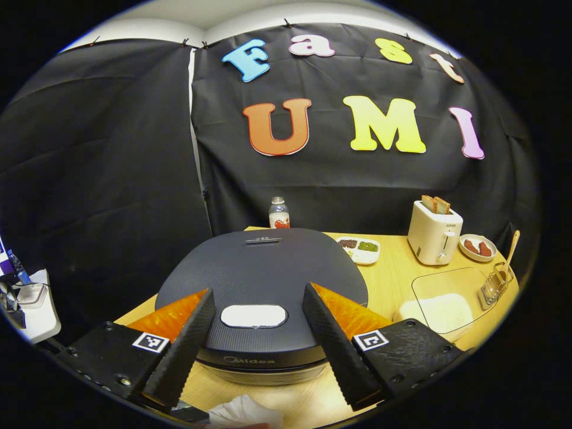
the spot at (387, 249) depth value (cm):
50.7
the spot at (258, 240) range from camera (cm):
26.9
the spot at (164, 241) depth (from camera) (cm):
74.2
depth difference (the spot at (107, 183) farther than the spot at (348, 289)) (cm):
31.7
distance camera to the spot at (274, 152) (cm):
71.9
